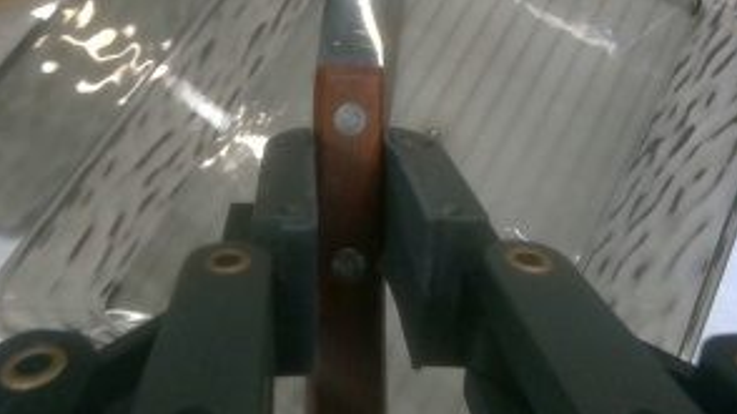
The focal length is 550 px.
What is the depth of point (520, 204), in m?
0.219
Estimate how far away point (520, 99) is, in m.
0.233
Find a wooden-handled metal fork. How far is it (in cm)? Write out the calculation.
Pixel: (349, 146)
Edge pixels: (314, 135), (381, 135)
Size in the image = 381 - 314 = 67 px
Actual size ≈ 1.1 cm
Depth = focal length · actual size / size in the image = 550 · 1.1 / 67 = 9.0 cm
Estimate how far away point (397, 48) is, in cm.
24.0
